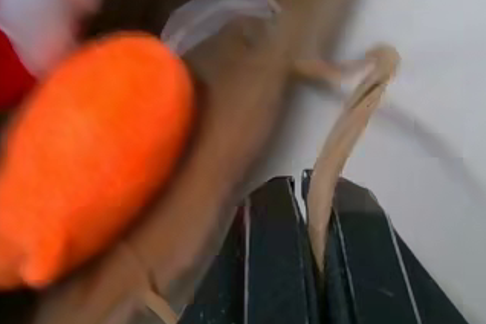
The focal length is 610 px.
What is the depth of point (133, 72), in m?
0.18
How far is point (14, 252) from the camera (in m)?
0.17
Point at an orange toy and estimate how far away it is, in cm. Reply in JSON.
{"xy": [95, 141], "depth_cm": 17.4}
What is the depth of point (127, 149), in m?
0.18
